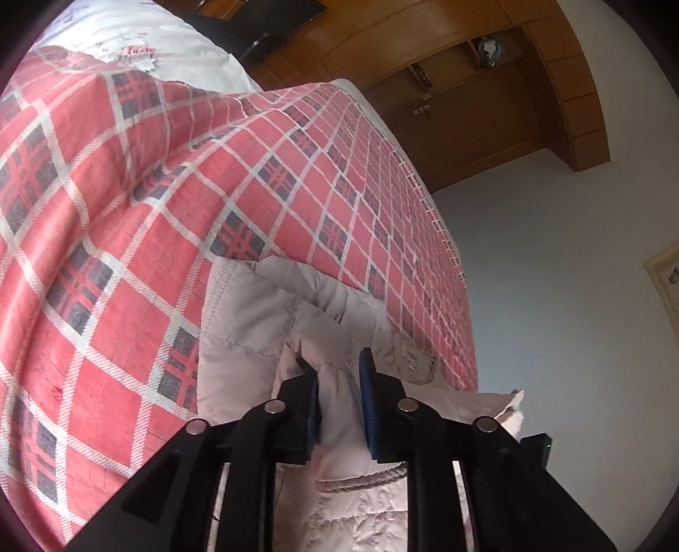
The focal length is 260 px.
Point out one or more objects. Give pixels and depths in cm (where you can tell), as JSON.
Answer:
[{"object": "wooden wardrobe", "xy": [488, 105], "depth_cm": 178.0}, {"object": "white floral quilt", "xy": [139, 38]}, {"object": "black chair", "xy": [254, 21]}, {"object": "beige quilted jacket", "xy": [237, 331], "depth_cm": 14.1}, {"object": "red plaid bedspread", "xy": [127, 237], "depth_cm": 12.0}]

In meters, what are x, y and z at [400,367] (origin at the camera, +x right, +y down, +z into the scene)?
(0.079, 0.105, 0.320)

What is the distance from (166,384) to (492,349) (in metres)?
1.599

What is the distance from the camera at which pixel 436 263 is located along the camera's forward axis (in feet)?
2.282

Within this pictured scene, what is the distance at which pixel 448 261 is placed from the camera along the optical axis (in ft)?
2.945

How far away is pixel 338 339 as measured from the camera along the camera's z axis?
0.190m

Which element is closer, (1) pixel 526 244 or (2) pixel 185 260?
(2) pixel 185 260

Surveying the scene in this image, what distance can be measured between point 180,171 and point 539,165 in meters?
2.928

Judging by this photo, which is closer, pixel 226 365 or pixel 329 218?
pixel 226 365

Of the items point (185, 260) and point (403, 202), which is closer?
point (185, 260)

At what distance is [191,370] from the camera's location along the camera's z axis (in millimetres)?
134

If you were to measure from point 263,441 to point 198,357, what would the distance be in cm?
8.9

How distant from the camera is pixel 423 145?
7.716 ft

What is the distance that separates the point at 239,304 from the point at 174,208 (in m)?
0.088

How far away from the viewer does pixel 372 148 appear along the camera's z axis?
0.574 m

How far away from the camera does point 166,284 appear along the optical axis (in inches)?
5.36

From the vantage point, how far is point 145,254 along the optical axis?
5.05 inches

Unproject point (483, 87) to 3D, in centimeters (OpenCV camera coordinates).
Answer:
(137.6, -190.5, 164.5)
